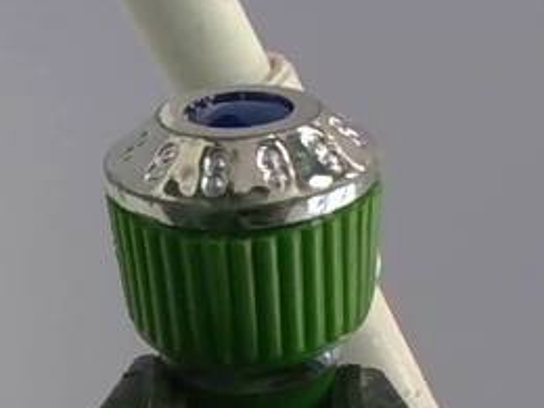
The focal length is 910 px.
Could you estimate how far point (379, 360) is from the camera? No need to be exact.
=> 10 inches
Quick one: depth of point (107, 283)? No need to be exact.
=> 27 inches
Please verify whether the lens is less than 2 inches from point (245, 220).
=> no
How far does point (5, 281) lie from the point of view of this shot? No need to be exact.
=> 28 inches
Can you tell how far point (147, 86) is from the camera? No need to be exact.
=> 27 inches
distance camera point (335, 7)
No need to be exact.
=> 26 inches
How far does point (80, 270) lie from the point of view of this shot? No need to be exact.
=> 28 inches
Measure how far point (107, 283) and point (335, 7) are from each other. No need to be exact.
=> 11 inches
